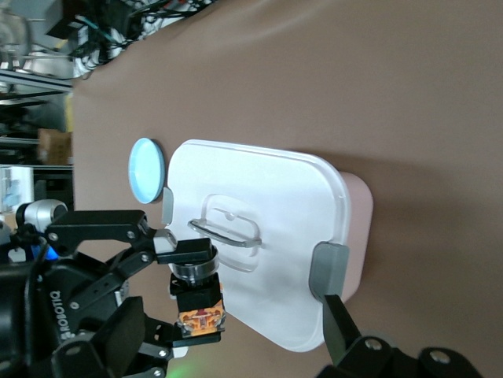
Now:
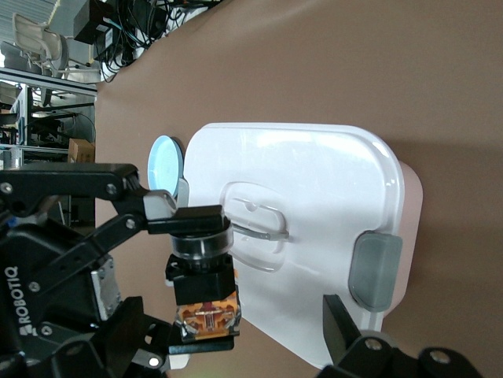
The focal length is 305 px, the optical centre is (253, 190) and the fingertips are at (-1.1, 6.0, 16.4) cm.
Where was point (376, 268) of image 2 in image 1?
[329, 271]
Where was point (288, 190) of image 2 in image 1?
[261, 204]
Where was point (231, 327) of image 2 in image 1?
[218, 326]
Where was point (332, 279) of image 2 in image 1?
[297, 280]
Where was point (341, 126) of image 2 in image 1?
[303, 154]
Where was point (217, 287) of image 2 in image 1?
[208, 298]
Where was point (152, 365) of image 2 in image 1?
[161, 356]
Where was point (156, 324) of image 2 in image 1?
[162, 325]
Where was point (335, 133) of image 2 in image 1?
[298, 160]
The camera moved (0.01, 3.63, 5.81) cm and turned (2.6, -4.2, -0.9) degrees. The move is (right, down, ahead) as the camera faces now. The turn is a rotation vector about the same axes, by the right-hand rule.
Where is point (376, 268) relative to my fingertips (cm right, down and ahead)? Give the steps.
Same point in image 1: (329, 271)
Lens distortion: small
Corrected for the turn = (329, 271) rotated by (-2.6, 4.2, 0.9) degrees = (353, 289)
Parallax in x = 353 - 376 = -23 px
Pixels from centre = 353 - 253 = 100 px
Depth = (focal length × move right - pixels from centre × move ahead) / parallax = (305 × 0.01 - 100 × 5.81) / (-23) = (3.05 - 581) / (-23) = -577.95 / (-23) = 25.1 cm
Right of the camera = (x - centre x) × depth / focal length = (376 - 253) × 25.1 / 305 = 10.1 cm
Down from the camera = (y - centre y) × depth / focal length = (268 - 190) × 25.1 / 305 = 6.4 cm
Offset = (right, down, depth) - fingertips = (10.1, 6.4, 25.1) - (-1.1, 6.0, 16.4) = (11.2, 0.4, 8.7) cm
Is that point where the fingertips would close? no
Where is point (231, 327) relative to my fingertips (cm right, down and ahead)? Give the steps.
Same point in image 1: (218, 326)
Lens distortion: small
Corrected for the turn = (218, 326) rotated by (-2.6, 4.2, 0.9) degrees = (238, 342)
Parallax in y = 342 - 327 = 15 px
Pixels from centre = 342 - 190 = 152 px
Depth = (focal length × move down - pixels from centre × move ahead) / parallax = (305 × 3.63 - 152 × 5.81) / 15 = (1107.15 - 883.12) / 15 = 224.03 / 15 = 14.9 cm
Right of the camera = (x - centre x) × depth / focal length = (231 - 253) × 14.9 / 305 = -1.1 cm
Down from the camera = (y - centre y) × depth / focal length = (327 - 190) × 14.9 / 305 = 6.7 cm
Offset = (right, down, depth) - fingertips = (-1.1, 6.7, 14.9) - (-1.1, 6.0, 16.4) = (0.0, 0.7, -1.5) cm
Is that point where the fingertips would close? yes
